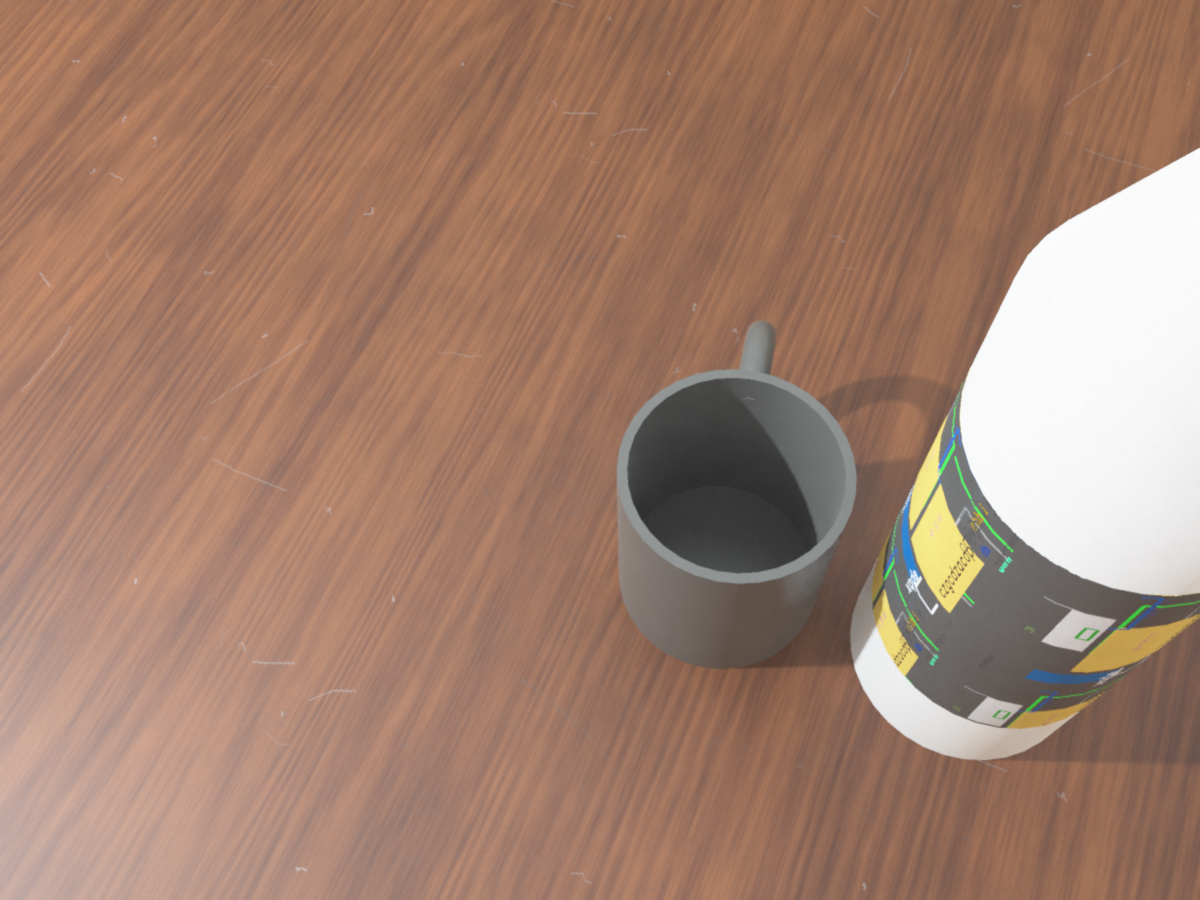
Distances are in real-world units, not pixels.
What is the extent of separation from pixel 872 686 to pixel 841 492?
0.247 feet

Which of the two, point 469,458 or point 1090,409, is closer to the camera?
point 1090,409

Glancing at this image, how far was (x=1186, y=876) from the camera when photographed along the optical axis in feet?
1.192

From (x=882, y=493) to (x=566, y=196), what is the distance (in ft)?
0.589

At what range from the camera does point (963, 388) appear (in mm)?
272

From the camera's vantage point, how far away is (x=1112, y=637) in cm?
27.3

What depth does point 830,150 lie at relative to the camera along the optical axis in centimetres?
50.0

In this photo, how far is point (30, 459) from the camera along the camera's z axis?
43.9 cm

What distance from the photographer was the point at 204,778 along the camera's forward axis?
0.384 m

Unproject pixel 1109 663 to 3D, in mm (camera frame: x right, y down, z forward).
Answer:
(125, 52, 291)

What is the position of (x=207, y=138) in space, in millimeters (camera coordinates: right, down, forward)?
(-169, -134, 510)

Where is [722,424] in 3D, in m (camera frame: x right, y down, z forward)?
(0.040, -0.008, 0.383)

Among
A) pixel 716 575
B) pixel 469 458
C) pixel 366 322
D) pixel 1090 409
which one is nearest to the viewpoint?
pixel 1090 409

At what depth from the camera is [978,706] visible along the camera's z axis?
335 millimetres

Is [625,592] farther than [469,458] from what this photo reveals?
No

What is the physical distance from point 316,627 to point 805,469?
0.174m

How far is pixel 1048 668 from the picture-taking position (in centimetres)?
29.7

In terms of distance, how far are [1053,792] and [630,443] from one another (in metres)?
0.177

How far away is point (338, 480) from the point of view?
432 millimetres

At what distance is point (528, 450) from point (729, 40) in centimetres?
22.3

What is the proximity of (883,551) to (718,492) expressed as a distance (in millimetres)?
81

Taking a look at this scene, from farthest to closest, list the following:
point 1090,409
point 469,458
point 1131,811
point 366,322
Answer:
point 366,322 → point 469,458 → point 1131,811 → point 1090,409
